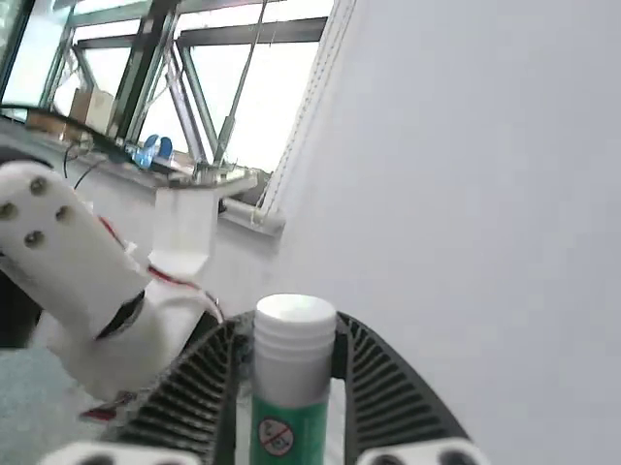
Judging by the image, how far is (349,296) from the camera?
0.586m

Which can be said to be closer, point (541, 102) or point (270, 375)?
point (270, 375)

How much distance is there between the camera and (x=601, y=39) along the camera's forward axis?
0.424m

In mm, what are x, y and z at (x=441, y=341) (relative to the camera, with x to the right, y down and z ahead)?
(140, 124, 500)

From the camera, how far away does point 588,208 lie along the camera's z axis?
42.1 cm

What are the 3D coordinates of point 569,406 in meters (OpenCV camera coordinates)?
(0.237, 0.164, 0.414)

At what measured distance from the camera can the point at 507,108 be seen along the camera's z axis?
0.478 metres

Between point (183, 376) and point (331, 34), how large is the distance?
654mm

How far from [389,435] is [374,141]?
1.762 ft

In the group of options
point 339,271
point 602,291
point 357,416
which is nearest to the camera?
point 357,416

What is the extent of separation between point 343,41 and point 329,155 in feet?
0.552

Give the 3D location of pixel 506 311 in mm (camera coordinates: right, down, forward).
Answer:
(198, 82, 460)

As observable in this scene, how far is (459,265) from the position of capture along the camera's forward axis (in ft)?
1.630

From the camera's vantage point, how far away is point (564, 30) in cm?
44.7

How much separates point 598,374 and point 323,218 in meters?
0.370

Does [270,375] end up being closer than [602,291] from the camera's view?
Yes

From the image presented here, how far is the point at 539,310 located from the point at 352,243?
24.0 cm

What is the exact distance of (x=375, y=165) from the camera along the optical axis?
0.583 meters

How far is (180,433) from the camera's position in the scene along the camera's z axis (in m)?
0.080

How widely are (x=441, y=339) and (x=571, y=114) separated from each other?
0.272m

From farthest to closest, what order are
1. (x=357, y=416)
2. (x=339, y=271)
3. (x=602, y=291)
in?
(x=339, y=271) → (x=602, y=291) → (x=357, y=416)

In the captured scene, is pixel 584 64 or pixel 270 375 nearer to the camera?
pixel 270 375

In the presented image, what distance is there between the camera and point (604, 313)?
0.404 meters
